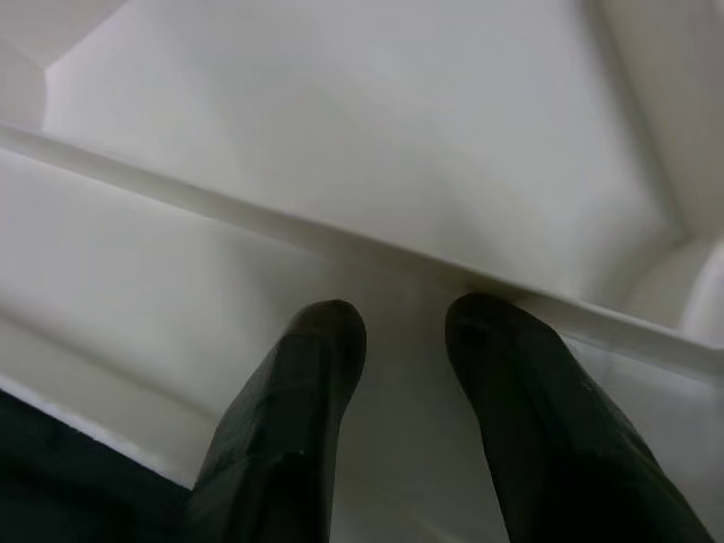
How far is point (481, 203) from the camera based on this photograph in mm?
115

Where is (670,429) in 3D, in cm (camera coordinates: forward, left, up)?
(8.9, -5.9, -3.1)

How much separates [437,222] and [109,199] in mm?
100

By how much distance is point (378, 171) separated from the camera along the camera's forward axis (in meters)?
0.124

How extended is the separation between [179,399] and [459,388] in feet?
0.217

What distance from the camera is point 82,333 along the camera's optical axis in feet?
0.413

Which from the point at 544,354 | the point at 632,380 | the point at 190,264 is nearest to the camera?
the point at 544,354

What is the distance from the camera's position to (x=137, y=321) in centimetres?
12.5

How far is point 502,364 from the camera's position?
73 mm

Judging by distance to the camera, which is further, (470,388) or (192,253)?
(192,253)

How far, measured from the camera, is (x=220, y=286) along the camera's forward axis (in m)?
0.122

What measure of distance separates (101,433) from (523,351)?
7.7cm

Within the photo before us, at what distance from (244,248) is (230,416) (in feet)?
0.209

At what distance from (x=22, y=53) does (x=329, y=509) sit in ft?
0.628

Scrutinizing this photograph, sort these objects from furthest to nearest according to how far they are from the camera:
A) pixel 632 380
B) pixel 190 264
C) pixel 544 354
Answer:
pixel 190 264 > pixel 632 380 > pixel 544 354

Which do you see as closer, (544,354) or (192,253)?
(544,354)

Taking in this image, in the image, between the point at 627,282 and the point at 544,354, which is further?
the point at 627,282

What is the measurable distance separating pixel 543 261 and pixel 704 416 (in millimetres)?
43

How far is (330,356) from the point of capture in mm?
72

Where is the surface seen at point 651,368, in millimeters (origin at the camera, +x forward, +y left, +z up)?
(94, -58, -20)

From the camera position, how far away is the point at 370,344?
0.101 meters

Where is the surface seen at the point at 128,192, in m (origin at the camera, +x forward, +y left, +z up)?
(0.138, 0.072, 0.024)

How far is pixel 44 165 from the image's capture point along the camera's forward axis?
15.2 centimetres
